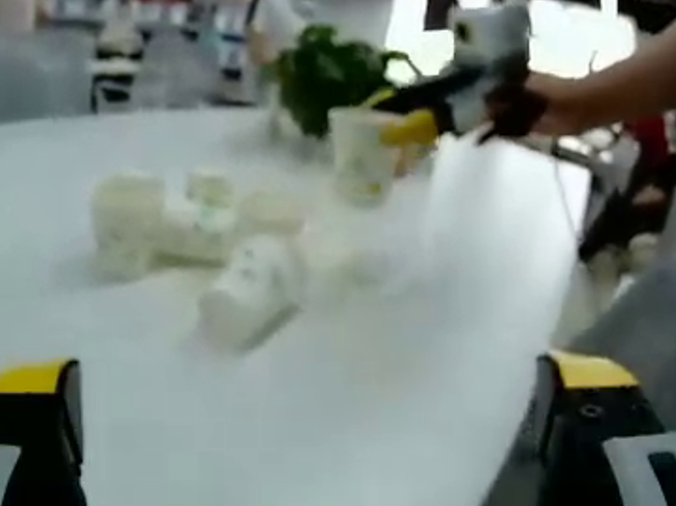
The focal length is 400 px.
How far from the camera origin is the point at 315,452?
9.58 inches

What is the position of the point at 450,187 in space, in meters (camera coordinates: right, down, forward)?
(0.261, -0.145, 0.890)

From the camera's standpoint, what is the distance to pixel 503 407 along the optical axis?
0.997 ft

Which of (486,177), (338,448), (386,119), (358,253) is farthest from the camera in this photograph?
(486,177)

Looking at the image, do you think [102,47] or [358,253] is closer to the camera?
[358,253]

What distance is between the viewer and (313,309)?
0.39 meters

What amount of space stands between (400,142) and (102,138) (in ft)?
2.46

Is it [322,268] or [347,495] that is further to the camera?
[322,268]

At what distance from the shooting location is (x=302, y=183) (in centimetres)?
72.1

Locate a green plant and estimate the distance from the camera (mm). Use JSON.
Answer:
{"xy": [322, 78], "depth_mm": 748}

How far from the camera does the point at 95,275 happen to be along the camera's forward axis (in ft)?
1.14

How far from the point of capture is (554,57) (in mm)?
4184

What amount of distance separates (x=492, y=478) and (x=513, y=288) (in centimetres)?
30.6

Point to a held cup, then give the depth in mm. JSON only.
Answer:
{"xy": [362, 153], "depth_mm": 341}

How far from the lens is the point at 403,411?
291 mm

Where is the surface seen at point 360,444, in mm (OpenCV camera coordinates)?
(18, 134, 256)

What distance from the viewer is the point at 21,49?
734 mm

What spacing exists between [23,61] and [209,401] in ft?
3.59

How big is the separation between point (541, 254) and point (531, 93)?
36.3 cm
